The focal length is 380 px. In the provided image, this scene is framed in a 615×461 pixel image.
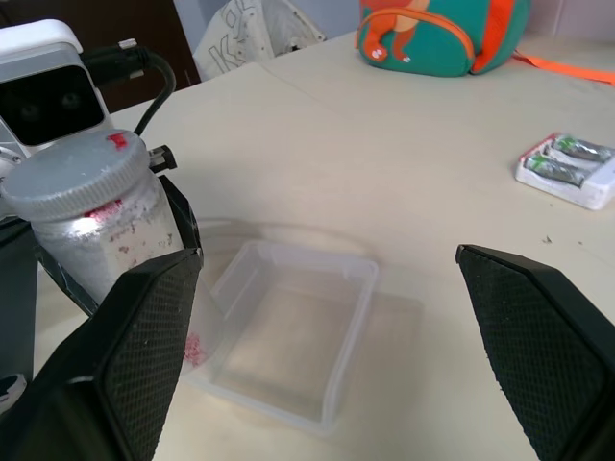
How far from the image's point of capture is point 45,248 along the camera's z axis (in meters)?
0.148

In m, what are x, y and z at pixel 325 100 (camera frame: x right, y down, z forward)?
(0.031, -0.198, 0.581)

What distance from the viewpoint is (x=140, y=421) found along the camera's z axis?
65 mm

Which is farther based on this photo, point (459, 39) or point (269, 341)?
point (459, 39)

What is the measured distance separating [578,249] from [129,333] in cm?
33.7

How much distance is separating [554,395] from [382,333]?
8.21 inches

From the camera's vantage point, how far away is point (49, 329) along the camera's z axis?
0.321 metres

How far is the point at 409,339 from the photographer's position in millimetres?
261

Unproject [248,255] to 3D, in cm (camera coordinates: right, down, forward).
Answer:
(-5.0, 2.2, 34.2)

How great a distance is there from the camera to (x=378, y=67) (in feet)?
2.111

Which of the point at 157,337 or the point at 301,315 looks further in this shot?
the point at 301,315

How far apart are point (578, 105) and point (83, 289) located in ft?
1.783

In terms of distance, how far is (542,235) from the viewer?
31.4cm

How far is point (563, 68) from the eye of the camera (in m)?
0.526

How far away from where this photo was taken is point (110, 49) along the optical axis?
0.659 ft

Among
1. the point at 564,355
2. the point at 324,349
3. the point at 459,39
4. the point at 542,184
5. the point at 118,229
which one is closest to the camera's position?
the point at 564,355

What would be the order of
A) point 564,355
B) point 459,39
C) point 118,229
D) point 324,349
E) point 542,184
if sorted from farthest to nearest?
point 459,39, point 542,184, point 324,349, point 118,229, point 564,355

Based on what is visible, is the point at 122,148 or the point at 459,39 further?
the point at 459,39

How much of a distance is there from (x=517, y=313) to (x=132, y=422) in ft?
0.242

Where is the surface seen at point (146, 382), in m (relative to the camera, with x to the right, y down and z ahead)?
(-0.028, 0.027, 0.068)

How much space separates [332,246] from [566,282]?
0.271 m

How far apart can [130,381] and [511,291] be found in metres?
0.074

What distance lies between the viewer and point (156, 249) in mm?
161
